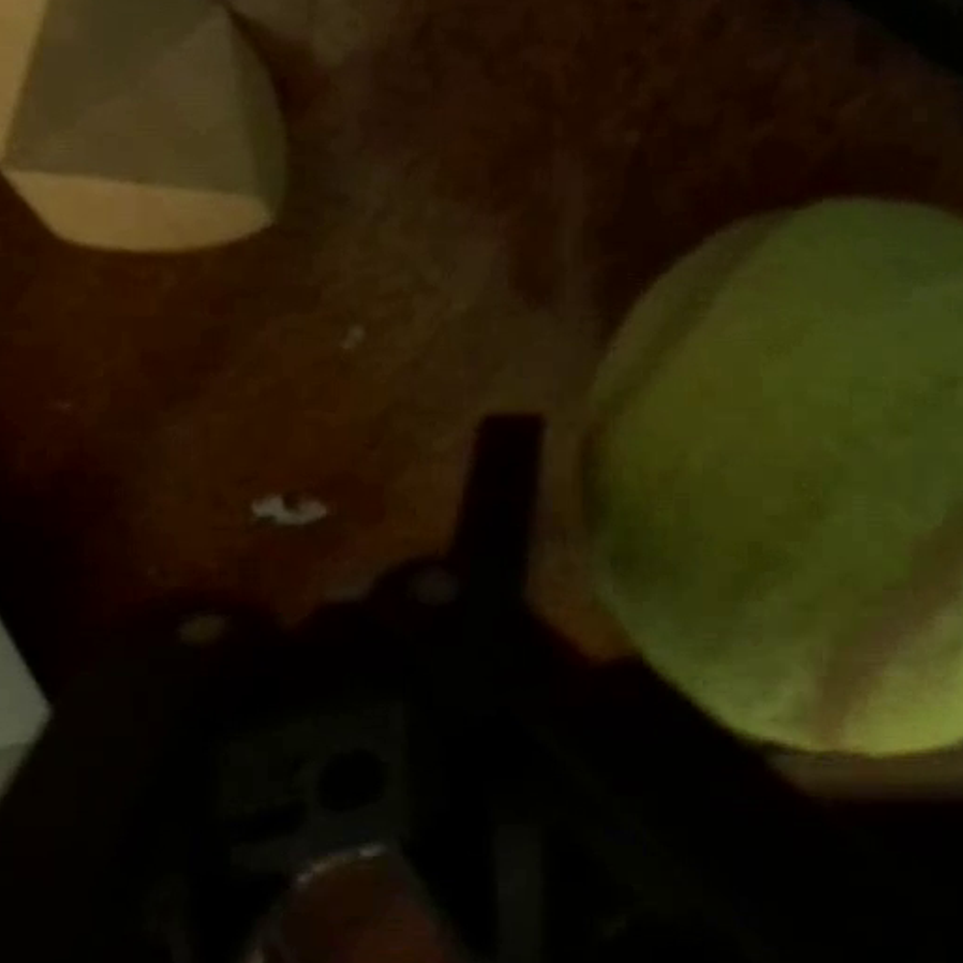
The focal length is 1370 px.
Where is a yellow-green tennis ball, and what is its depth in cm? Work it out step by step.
Pixel: (870, 441)
Edges: (865, 201), (865, 752)
Size in pixels = 752 - 201 = 551 px
True size ≈ 5.8 cm
Depth = focal length × true size / size in pixels = 1370 × 5.8 / 551 = 14.4 cm
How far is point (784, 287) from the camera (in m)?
0.140
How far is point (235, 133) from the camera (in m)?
0.156
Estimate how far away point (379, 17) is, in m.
0.167
